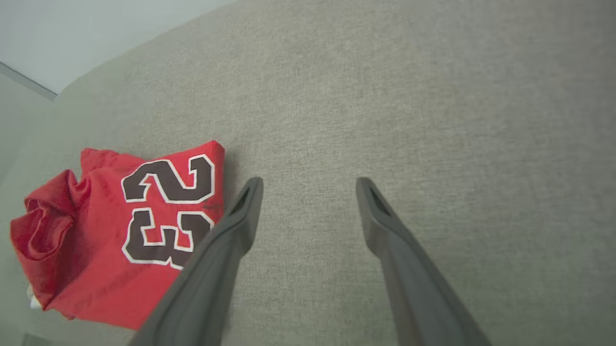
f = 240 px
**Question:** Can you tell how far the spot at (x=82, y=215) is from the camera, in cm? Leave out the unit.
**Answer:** 20.6

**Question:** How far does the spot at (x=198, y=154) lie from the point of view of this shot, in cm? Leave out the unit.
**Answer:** 19.3

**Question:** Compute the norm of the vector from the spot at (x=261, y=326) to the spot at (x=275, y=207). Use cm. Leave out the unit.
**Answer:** 8.5

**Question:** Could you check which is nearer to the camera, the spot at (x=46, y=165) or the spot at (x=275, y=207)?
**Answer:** spot at (x=275, y=207)

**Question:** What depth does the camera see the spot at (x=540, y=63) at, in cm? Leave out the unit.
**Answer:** 15.8

